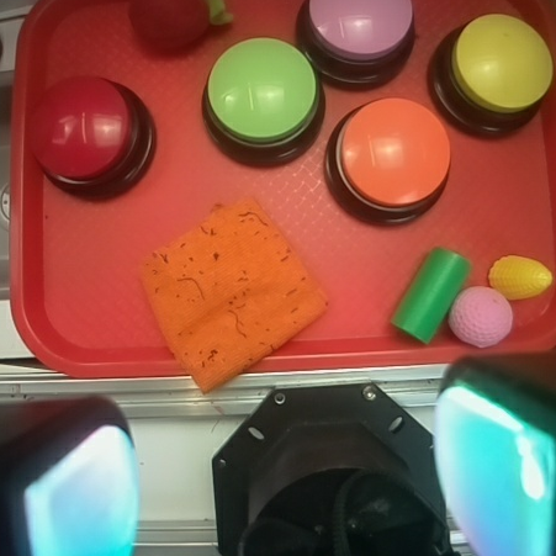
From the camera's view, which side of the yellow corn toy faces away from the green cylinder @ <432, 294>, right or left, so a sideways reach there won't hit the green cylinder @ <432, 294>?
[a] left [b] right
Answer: b
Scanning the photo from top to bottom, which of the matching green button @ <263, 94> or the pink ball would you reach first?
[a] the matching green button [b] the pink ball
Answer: a
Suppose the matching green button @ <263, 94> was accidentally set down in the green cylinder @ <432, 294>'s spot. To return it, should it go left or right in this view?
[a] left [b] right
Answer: a
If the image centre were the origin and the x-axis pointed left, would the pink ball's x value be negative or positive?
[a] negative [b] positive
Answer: a
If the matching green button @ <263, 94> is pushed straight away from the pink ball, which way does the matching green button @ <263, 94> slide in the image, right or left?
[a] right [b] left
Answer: b
